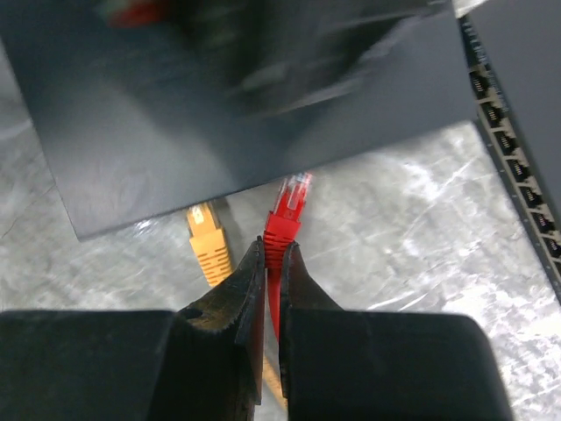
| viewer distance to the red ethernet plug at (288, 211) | 5.5 inches. |
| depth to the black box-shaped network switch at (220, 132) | 4.9 inches. |
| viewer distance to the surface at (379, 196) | 6.3 inches. |
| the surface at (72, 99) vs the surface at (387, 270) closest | The surface at (72, 99). |
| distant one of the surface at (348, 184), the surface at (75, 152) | The surface at (348, 184). |
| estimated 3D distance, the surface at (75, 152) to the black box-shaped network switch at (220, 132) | 2.0 inches. |
